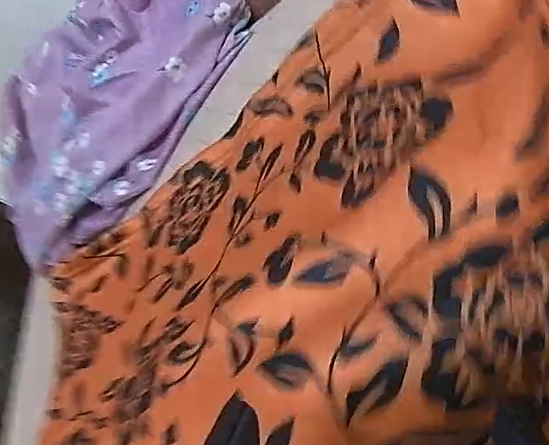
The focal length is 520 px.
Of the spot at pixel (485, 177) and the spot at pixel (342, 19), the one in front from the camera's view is the spot at pixel (485, 177).
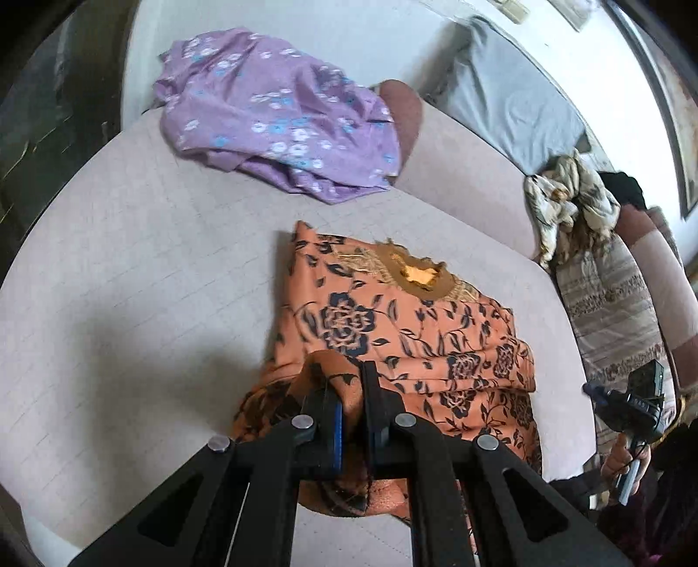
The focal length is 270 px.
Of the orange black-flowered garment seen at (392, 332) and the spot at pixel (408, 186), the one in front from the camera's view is the orange black-flowered garment seen at (392, 332).
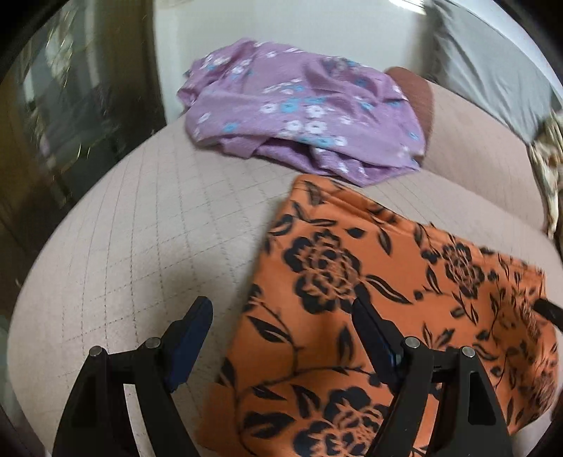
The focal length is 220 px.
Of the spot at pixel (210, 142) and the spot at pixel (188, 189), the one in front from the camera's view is the spot at pixel (188, 189).
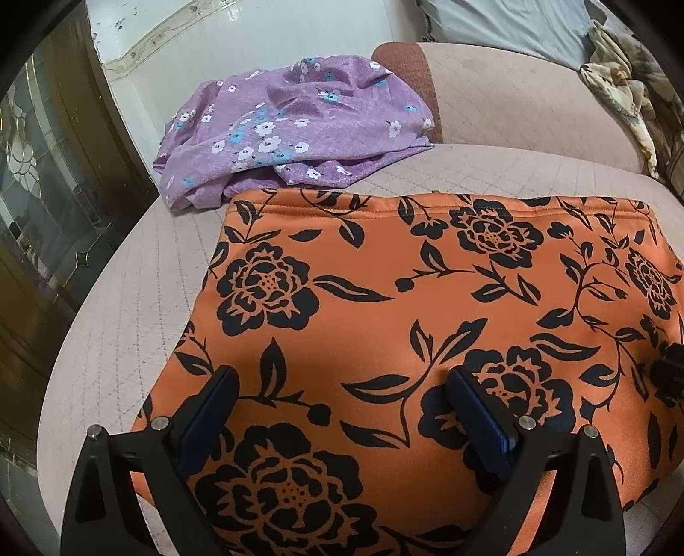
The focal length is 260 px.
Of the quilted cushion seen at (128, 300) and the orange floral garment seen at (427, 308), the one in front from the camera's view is the orange floral garment.
